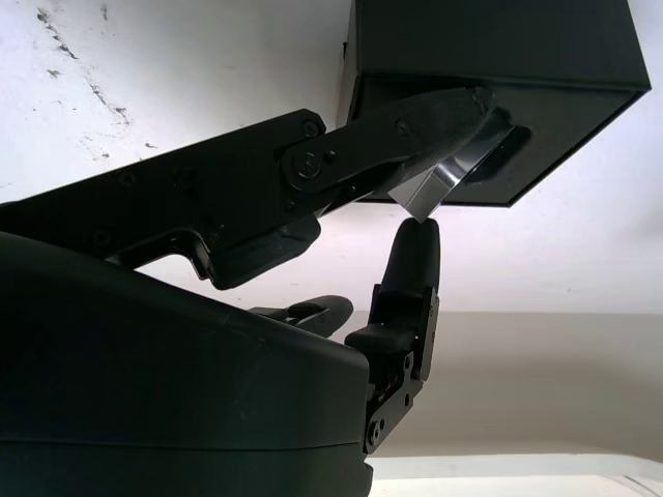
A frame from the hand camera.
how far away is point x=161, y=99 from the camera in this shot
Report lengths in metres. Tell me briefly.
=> Looks like 0.180 m.
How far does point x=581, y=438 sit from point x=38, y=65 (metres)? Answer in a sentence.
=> They're about 1.123 m apart.
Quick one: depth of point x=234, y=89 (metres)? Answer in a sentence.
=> Point x=234, y=89 sits about 0.174 m away.
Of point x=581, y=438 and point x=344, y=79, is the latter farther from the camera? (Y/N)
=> N
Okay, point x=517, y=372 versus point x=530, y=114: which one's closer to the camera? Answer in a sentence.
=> That would be point x=530, y=114.
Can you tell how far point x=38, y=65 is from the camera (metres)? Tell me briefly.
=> Roughly 0.159 m.
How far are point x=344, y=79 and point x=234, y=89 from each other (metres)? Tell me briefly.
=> Looks like 0.052 m.
